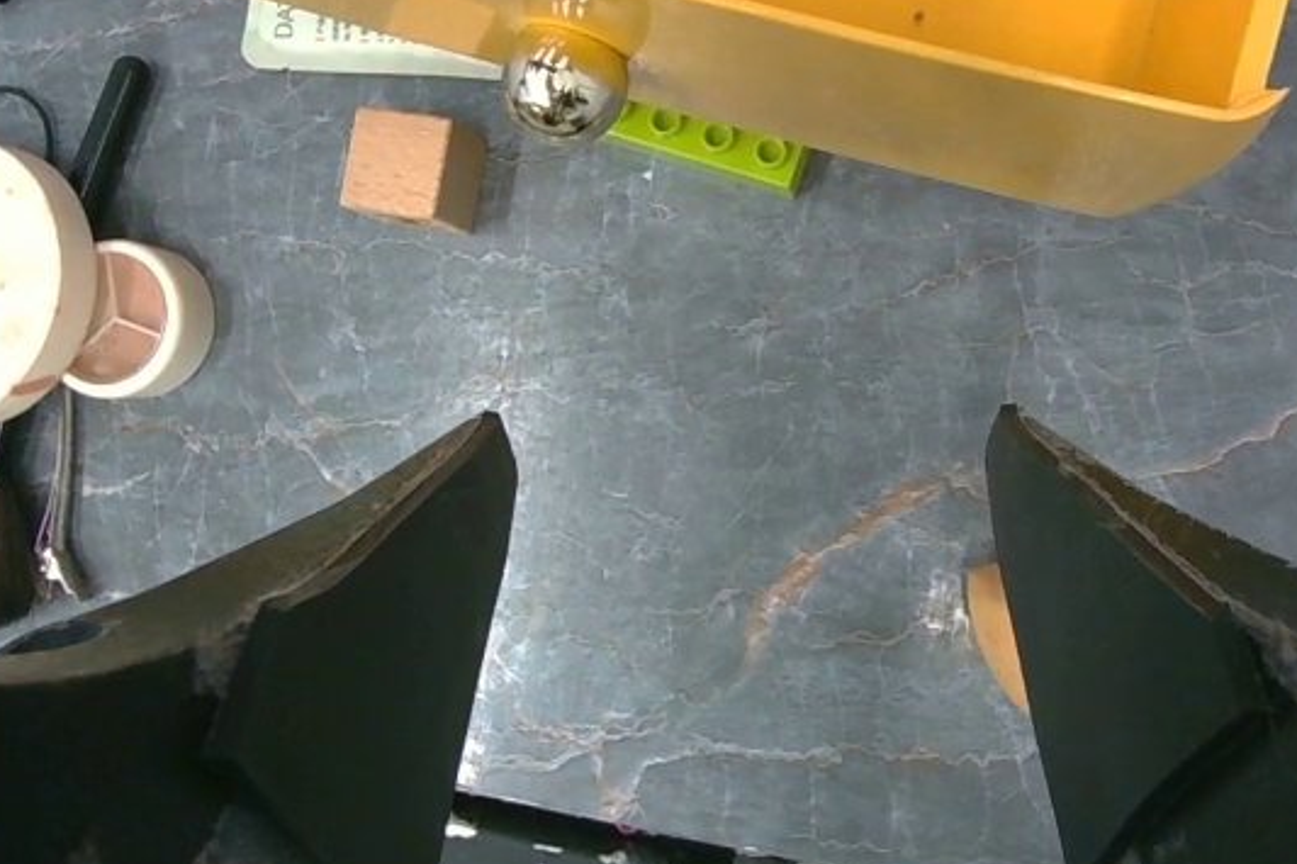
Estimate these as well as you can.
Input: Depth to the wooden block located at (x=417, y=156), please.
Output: The depth is 30.2 centimeters.
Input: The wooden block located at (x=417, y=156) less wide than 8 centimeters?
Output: yes
